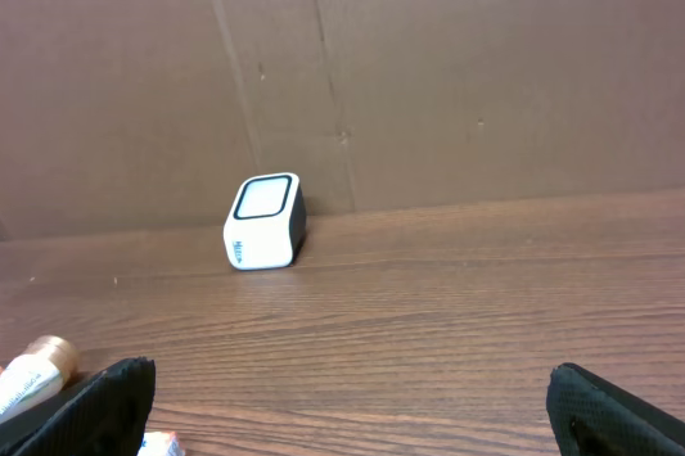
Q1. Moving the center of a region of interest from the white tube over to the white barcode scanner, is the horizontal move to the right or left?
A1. Right

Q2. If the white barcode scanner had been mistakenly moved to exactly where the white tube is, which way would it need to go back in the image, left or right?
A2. Right

